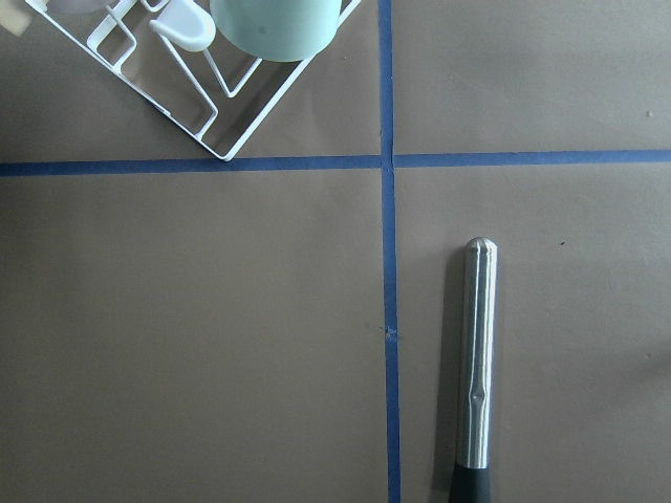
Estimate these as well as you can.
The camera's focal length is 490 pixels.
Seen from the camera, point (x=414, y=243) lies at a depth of 377 millimetres.
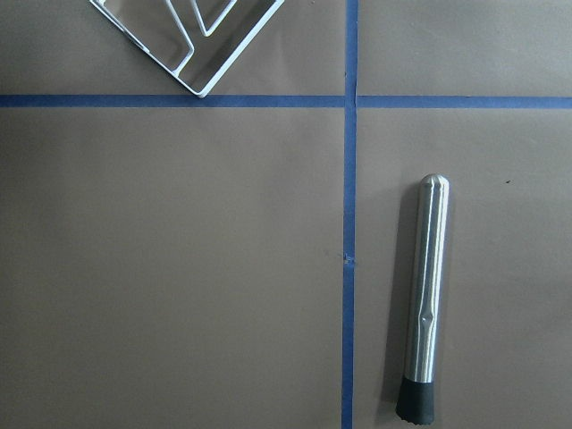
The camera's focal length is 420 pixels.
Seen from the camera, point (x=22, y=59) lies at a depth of 330 millimetres.
